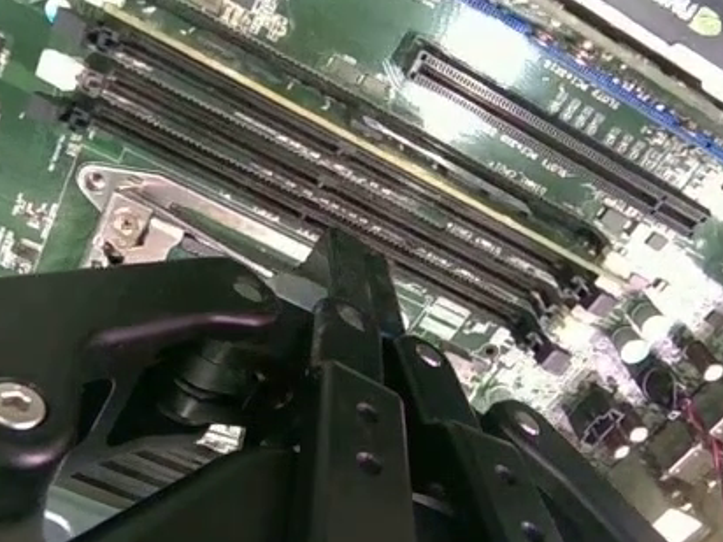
The spot at pixel (x=348, y=193) appears at a camera distance of 7.5 in.
The z-distance from the camera to the spot at pixel (x=571, y=335) is 7.8 in.
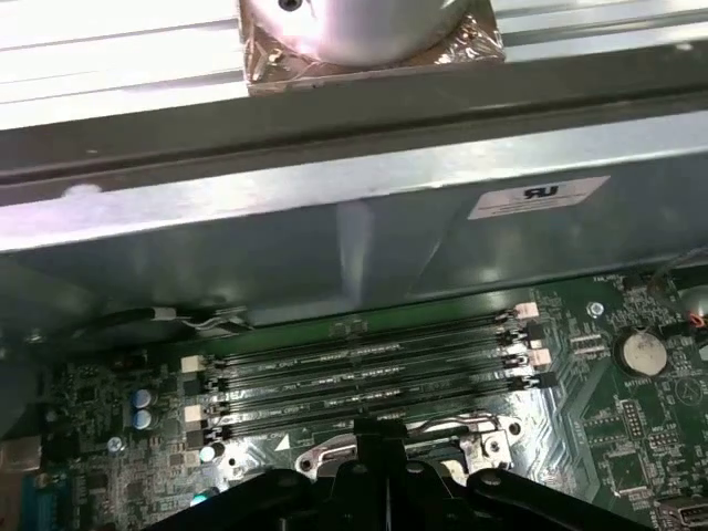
The spot at pixel (x=620, y=24) appears at a camera distance of 11.1 in.
The z-distance from the camera to the spot at pixel (x=438, y=75) is 2.6 in.
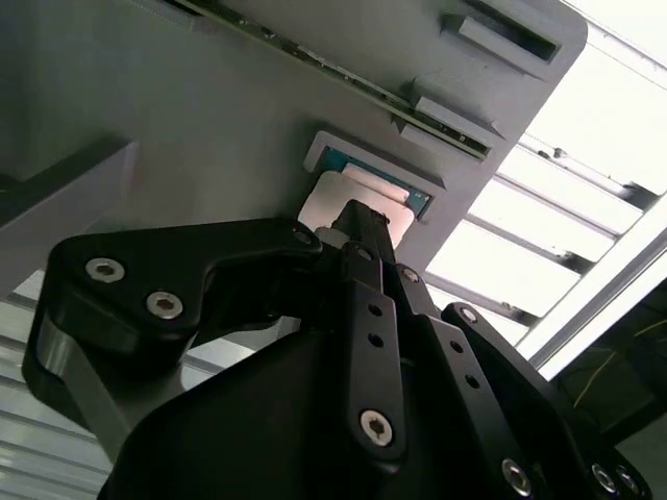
The spot at pixel (x=153, y=153) appears at a camera distance of 6.9 in.
The z-distance from the camera to the spot at pixel (x=604, y=429) is 59.8 in.
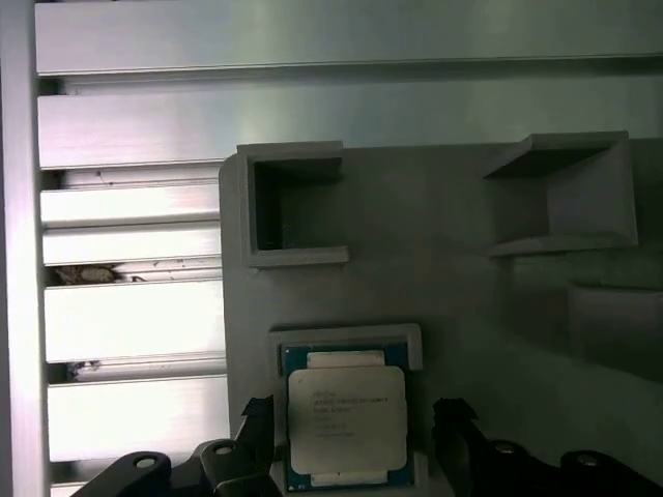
The spot at pixel (x=41, y=230) appears at a camera distance of 6.6 in.
The z-distance from the camera to the spot at pixel (x=351, y=91) is 6.8 in.
